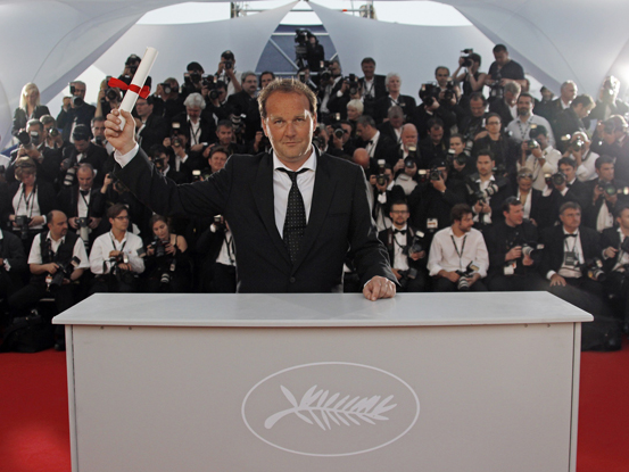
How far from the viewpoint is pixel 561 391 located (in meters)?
1.40

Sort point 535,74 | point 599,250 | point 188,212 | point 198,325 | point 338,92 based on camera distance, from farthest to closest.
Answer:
1. point 535,74
2. point 338,92
3. point 599,250
4. point 188,212
5. point 198,325

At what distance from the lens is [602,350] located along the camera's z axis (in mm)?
4157

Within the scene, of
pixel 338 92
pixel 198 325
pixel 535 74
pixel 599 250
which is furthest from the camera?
pixel 535 74

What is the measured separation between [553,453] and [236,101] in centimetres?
512

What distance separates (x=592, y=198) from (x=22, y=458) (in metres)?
4.57

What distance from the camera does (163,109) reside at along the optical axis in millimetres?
5951

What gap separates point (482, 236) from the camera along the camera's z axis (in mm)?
4613

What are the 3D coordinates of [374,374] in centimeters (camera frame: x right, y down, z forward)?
(14, 33, 135)

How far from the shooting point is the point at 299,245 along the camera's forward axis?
1735 millimetres

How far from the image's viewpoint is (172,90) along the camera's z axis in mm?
6112

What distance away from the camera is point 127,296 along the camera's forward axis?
65.0 inches

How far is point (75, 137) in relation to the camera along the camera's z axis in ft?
16.9

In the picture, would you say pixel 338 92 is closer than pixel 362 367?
No

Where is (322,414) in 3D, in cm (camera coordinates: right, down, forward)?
(2, 42, 134)

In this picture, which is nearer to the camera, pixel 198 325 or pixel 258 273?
pixel 198 325

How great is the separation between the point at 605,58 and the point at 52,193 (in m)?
7.12

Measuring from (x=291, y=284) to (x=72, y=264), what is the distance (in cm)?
320

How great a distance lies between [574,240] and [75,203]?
416 cm

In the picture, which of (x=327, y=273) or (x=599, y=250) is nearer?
(x=327, y=273)

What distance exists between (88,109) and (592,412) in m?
5.45

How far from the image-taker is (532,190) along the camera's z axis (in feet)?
16.0

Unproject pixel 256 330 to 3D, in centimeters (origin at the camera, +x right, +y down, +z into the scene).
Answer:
(-14, 22, 134)
